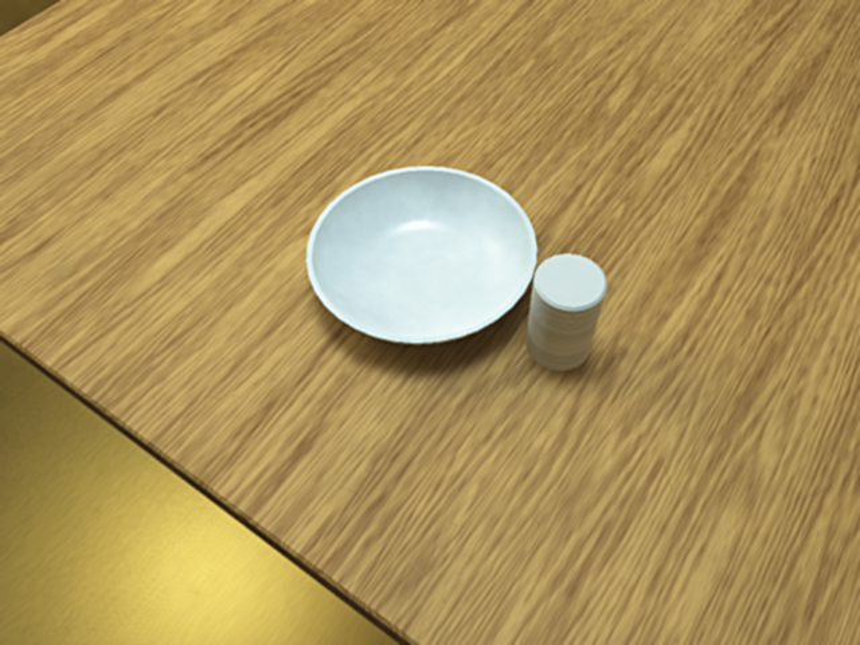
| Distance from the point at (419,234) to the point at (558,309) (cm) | 13.5 |
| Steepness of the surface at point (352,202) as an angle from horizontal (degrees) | 59 |
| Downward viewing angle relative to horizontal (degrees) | 55 |
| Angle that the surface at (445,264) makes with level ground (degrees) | 0 |
